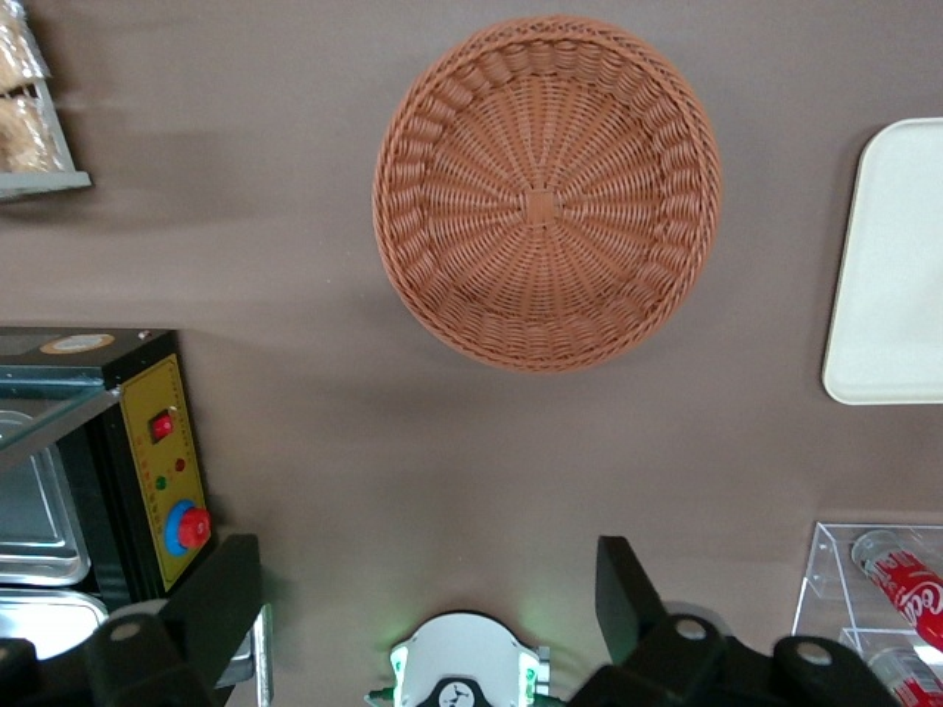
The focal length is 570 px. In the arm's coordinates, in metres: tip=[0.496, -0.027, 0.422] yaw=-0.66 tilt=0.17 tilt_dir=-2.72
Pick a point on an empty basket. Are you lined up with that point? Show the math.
Empty basket: at (545, 192)
Where the gripper would land: (494, 283)
Error right in the image ≈ 0.047 m
Error up in the image ≈ 0.085 m
Image right, in the arm's axes = (cos(yaw), sin(yaw)) = (cos(-0.66), sin(-0.66)) = (0.790, -0.613)
Image up, in the arm's axes = (-sin(yaw), cos(yaw)) = (0.613, 0.790)
Move = error right · image right + error up · image up = 0.047 · (0.790, -0.613) + 0.085 · (0.613, 0.790) = (0.089, 0.038) m
Goal = tip + move = (0.496, -0.027) + (0.089, 0.038) = (0.585, 0.011) m
Length of the move = √(0.089² + 0.038²) = 0.097 m
Lined up (within 0.02 m)? 0.097 ≥ 0.02, so no
